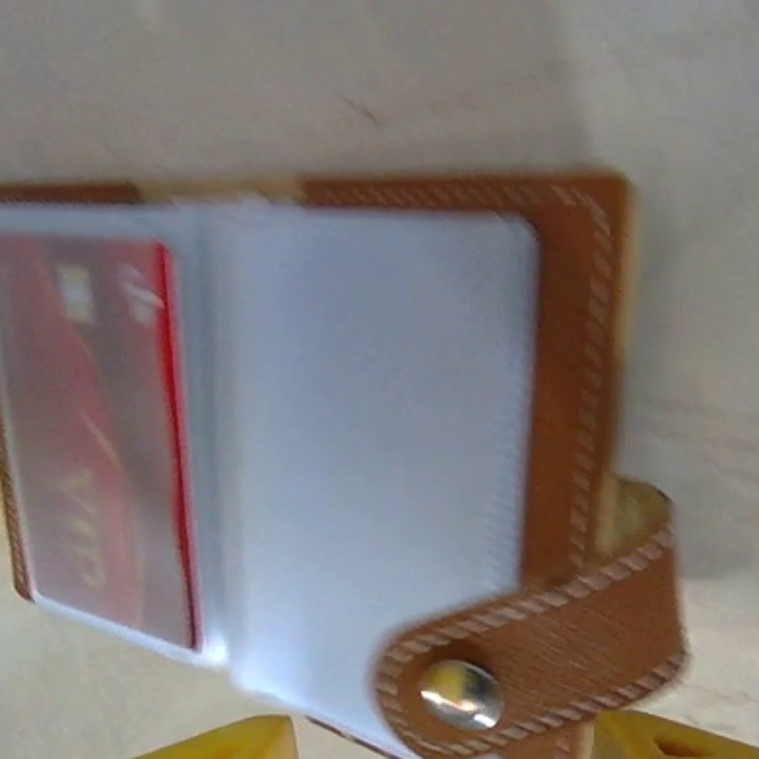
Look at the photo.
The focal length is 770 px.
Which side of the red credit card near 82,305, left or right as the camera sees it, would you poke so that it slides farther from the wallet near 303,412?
Right.
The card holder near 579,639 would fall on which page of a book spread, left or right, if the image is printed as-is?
Right.
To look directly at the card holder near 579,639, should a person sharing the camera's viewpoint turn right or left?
Right.
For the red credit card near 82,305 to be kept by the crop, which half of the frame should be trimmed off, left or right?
Right.
